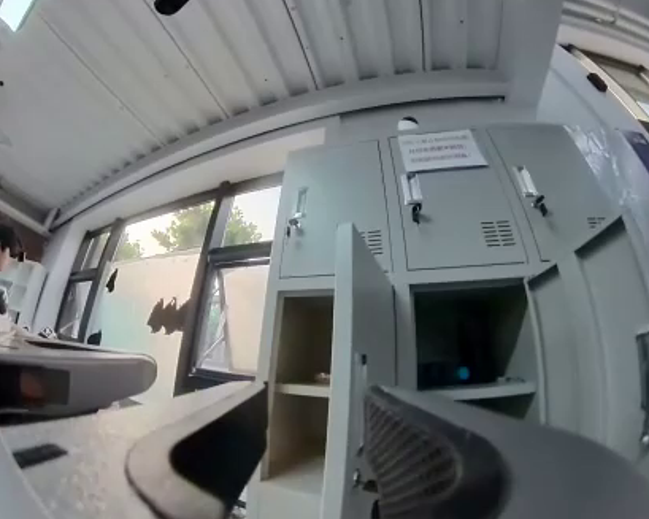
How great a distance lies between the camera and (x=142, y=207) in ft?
7.072

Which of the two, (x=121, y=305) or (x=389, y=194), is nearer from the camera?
(x=389, y=194)

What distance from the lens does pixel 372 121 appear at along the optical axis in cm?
137.8

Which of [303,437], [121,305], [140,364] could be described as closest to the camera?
[140,364]

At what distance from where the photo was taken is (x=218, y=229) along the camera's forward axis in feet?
5.587

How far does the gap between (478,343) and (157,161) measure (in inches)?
96.45

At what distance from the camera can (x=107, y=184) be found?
199.5 centimetres

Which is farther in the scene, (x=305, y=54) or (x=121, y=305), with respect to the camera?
(x=121, y=305)

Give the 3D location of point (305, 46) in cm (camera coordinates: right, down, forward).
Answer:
(-10.4, -129.6, 119.0)

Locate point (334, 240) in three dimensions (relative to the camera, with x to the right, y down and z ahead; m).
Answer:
(0.022, -0.045, 0.557)

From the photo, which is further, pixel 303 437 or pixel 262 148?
pixel 262 148

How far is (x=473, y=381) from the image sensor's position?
0.521m

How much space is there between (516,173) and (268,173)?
1676 millimetres

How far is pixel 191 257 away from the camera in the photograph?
1.741m

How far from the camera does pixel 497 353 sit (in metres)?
0.531

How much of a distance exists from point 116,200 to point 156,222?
0.575 metres

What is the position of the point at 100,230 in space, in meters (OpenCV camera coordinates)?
(-2.963, -0.414, 2.462)

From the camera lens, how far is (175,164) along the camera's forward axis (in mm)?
1800

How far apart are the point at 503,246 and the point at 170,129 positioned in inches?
91.61

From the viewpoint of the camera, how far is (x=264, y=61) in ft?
4.153

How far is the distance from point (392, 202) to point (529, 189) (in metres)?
0.341

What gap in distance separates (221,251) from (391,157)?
134.7 centimetres

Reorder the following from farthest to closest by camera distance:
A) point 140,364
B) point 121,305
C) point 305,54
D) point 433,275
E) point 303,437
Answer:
point 121,305 → point 305,54 → point 303,437 → point 433,275 → point 140,364
